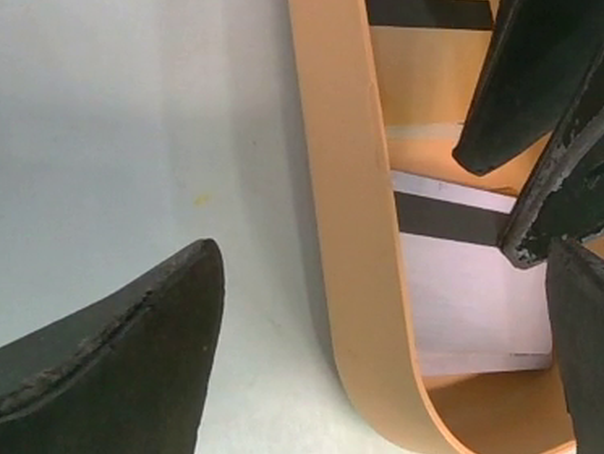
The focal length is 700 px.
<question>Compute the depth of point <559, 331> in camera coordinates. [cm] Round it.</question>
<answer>13 centimetres.</answer>
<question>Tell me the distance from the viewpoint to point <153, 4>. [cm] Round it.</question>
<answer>20 centimetres.</answer>
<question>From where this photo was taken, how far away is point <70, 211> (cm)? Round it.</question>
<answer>18 centimetres.</answer>
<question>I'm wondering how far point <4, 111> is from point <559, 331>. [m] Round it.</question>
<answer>0.14 metres.</answer>
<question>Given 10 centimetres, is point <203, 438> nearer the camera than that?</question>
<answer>No.</answer>
